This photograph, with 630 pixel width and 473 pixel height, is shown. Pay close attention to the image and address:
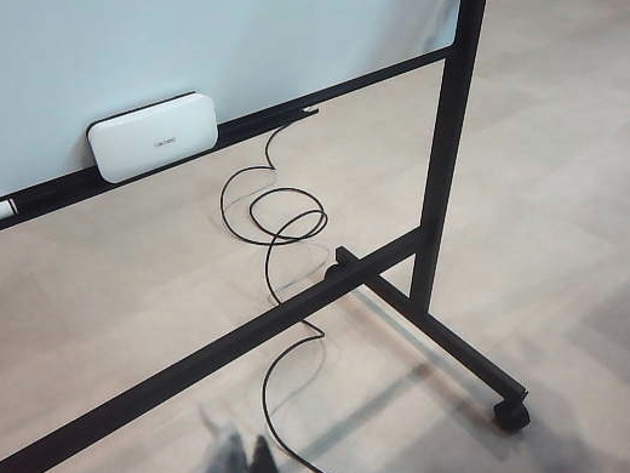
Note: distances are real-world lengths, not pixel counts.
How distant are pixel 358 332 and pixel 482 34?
1.984m

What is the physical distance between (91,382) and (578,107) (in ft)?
6.232

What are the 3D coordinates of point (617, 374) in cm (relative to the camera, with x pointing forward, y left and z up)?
(117.2, -62.9, -28.7)

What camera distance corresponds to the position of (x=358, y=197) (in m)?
1.686

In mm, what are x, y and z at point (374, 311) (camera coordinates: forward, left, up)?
(1319, -143, -178)

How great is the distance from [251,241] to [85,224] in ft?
1.658

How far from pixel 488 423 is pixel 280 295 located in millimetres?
551

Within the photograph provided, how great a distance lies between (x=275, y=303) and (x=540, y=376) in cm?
60.7

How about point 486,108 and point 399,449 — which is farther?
point 486,108

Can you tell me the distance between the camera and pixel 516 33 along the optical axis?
267.9 cm

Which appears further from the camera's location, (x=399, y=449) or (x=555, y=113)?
(x=555, y=113)

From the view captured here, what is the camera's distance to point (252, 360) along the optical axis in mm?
1210

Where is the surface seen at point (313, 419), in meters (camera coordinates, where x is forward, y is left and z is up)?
(1.097, 0.004, -0.363)

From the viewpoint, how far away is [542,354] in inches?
47.80

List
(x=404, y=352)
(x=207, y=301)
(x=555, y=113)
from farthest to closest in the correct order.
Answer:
1. (x=555, y=113)
2. (x=207, y=301)
3. (x=404, y=352)

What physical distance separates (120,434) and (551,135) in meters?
1.652

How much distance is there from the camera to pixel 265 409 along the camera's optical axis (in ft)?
3.653

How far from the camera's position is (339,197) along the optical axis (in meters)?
1.688

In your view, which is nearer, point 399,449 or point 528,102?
point 399,449

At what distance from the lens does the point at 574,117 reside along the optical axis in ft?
6.670

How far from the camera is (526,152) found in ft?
6.084

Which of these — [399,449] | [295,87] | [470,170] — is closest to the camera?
[295,87]

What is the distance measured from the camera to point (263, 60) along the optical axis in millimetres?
608
